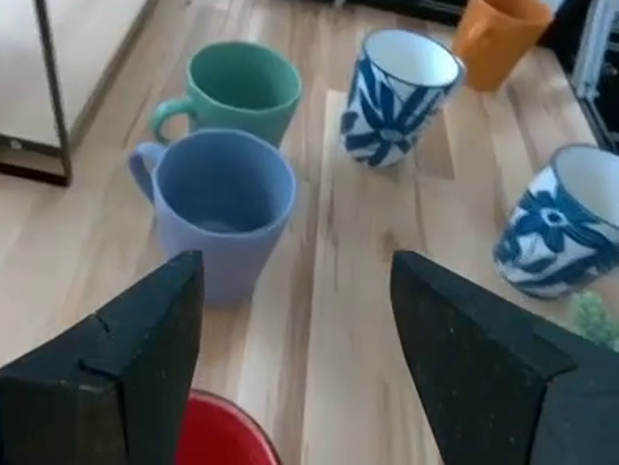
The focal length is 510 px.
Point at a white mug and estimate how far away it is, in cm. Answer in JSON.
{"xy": [593, 215], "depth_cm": 33.3}
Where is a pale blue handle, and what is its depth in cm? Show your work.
Location: (148, 152)
Endpoints: (139, 186), (150, 142)
Size in pixels = √((150 − 139)² + (186 − 142)²) = 45 px
Actual size ≈ 3.1 cm
Distance = focal length × actual size / size in pixels = 510 × 3.1 / 45 = 35.1 cm
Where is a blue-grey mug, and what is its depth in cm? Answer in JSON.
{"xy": [392, 79], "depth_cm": 40.5}
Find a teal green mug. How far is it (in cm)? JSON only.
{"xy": [243, 89], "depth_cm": 42.3}
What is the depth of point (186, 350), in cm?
8.7
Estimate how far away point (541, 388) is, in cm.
6.1
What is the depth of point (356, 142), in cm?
47.1
